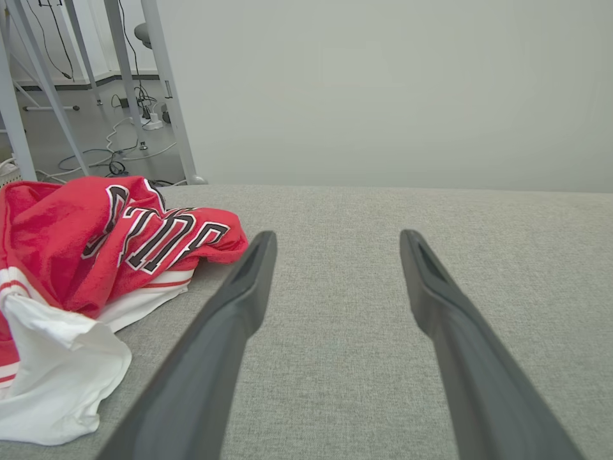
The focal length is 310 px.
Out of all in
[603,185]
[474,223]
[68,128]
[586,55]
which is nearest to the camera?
[474,223]

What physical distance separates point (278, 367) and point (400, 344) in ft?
0.304

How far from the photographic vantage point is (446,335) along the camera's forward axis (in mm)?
69

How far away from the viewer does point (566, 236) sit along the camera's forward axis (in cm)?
33.3

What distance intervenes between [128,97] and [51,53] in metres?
1.526

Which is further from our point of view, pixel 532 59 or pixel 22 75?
pixel 22 75

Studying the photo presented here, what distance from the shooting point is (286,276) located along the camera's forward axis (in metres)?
0.299

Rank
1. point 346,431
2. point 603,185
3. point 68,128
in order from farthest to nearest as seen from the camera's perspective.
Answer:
point 68,128 > point 603,185 > point 346,431

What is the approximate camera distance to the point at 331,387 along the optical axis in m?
0.217

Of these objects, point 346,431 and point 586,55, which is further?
point 586,55

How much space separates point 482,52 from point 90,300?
66.4 centimetres

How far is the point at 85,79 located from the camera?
246.1cm

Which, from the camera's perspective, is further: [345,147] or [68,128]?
[68,128]

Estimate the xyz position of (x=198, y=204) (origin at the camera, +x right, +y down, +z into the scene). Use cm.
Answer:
(-14.3, -3.5, 42.1)

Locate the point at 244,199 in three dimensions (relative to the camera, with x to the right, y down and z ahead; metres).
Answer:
(-0.083, -0.043, 0.428)

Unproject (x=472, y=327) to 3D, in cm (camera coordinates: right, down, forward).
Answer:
(3.6, 2.1, 6.6)

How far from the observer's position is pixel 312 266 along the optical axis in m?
0.307

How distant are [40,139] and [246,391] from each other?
6.985 ft

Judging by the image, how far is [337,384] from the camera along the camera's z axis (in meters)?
0.218

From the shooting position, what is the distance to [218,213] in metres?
0.312

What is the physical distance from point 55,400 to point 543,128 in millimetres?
814

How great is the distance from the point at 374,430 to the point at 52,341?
21.0cm

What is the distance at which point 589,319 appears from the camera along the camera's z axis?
0.243 metres
